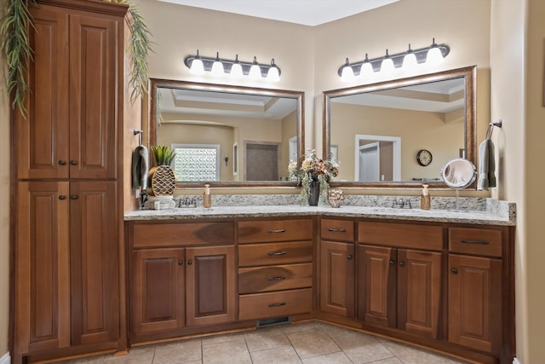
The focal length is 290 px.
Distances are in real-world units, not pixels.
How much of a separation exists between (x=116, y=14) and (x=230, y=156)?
4.48 feet

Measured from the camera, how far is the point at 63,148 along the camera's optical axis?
6.08 ft

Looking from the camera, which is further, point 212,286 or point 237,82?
point 237,82

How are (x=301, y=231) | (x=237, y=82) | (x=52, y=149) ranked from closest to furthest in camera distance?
(x=52, y=149) → (x=301, y=231) → (x=237, y=82)

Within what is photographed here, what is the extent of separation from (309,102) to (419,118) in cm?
105

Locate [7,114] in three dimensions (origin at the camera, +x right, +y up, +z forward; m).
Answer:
(-1.60, 0.41, 1.74)

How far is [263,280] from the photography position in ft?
7.43

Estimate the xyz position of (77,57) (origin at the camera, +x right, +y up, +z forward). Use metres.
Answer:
(-1.27, 0.81, 1.87)

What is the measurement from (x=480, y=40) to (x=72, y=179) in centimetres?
320

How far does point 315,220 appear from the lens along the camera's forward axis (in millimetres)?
2391

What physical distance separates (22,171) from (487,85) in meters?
3.37

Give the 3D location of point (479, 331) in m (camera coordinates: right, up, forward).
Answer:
(1.32, -0.95, 1.84)

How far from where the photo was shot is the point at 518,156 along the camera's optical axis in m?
1.75

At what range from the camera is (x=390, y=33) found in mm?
2674

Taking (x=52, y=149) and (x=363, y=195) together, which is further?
(x=363, y=195)

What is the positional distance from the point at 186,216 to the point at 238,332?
1.00 m

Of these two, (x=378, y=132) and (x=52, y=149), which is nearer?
(x=52, y=149)

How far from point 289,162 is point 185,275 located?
1444 mm

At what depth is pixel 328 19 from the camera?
290 centimetres

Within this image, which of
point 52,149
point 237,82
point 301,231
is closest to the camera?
point 52,149

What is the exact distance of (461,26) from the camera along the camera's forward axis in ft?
7.77

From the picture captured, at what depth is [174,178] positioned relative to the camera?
2502 millimetres

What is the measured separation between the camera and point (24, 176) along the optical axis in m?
1.79
